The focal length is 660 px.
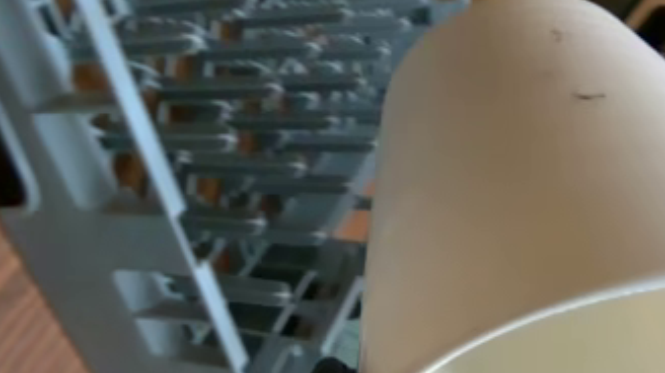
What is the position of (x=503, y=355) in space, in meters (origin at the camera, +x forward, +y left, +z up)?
(0.128, -0.033, -0.033)

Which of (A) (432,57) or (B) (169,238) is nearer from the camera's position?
(A) (432,57)

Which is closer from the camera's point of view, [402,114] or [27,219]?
[402,114]

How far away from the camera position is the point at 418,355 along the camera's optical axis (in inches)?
2.92

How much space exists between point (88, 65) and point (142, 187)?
69 mm

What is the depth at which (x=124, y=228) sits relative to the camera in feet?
0.954

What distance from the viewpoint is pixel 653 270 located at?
66 millimetres

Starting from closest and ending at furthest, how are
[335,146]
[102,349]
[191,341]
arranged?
[191,341] → [102,349] → [335,146]

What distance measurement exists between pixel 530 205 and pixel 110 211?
24.2cm

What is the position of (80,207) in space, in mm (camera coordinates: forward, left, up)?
(292, 109, -9)

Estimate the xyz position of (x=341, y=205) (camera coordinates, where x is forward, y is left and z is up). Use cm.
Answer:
(51.2, -0.8, -1.4)

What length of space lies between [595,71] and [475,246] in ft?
0.133

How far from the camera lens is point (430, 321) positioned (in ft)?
0.248

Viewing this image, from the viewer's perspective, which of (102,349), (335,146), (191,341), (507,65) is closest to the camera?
(507,65)

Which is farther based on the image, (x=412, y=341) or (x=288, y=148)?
(x=288, y=148)

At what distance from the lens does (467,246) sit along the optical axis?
0.262 ft

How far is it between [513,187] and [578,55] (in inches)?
1.40

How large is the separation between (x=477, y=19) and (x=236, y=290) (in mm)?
296

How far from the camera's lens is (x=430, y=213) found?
9.0cm

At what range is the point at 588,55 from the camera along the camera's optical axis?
10.5 centimetres

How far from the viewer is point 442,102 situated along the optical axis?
0.108 meters

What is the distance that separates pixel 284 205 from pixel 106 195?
0.751 ft

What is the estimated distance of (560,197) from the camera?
79 mm
